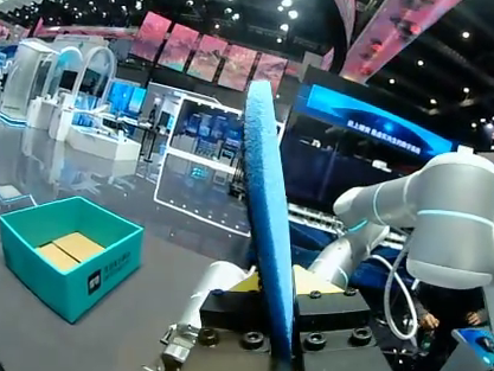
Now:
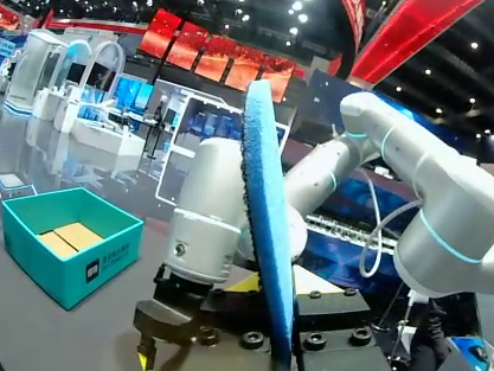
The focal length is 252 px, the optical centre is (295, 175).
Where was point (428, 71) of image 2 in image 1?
[420, 62]
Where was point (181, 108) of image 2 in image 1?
[175, 110]
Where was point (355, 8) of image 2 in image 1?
[345, 2]
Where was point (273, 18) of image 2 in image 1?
[263, 15]
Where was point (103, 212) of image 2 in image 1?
[102, 220]
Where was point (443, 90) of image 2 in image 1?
[436, 81]
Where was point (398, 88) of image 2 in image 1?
[391, 80]
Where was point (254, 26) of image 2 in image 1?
[244, 25]
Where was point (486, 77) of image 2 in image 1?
[478, 66]
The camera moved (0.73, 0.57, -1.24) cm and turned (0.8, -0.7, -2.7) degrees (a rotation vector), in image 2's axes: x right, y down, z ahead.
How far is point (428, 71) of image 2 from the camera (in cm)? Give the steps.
Match in image 1: (420, 62)
Lens distortion: too large to triangulate
Depth ≈ 561.1 cm
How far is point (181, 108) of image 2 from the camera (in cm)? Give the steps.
Match in image 1: (175, 110)
Lens distortion: too large to triangulate
Depth ≈ 578.3 cm
